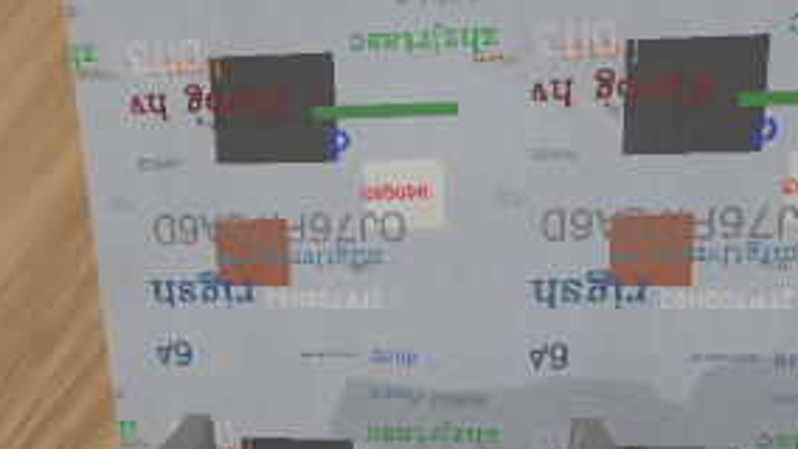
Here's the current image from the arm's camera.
Prompt: What is the current distance between the fingertips and the spot at pixel column 521, row 267? Use m. Answer in JSON.
Response: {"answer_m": 0.043}

Prompt: How far does the sheet of paper seen at column 647, row 195 sit from the gripper fingertips? Use m. Answer in JSON.
Response: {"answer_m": 0.069}

